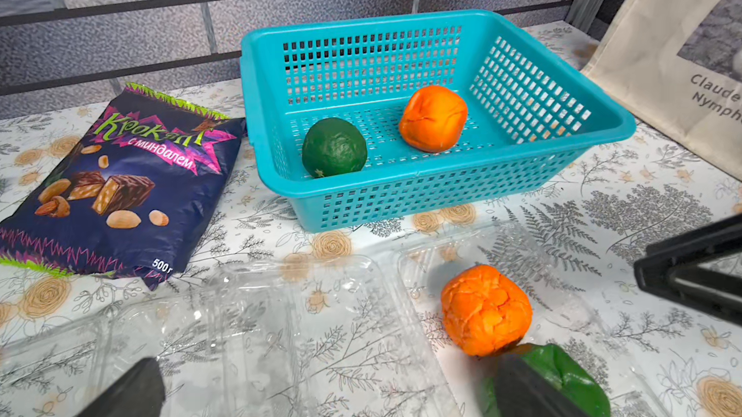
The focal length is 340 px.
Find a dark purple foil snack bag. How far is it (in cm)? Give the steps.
Position in the image: (127, 190)
Edges: (59, 163), (206, 226)
Size in pixels = sqrt((206 - 59)^2 + (226 - 163)^2) = 160 px
True size ≈ 15.8 cm
Distance from the camera = focal length * true size / size in pixels = 340 * 15.8 / 160 = 33.6 cm
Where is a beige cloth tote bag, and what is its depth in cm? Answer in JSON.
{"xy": [642, 47], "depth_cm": 48.2}
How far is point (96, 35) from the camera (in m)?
0.461
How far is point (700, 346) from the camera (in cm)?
28.3
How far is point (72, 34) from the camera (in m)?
0.451
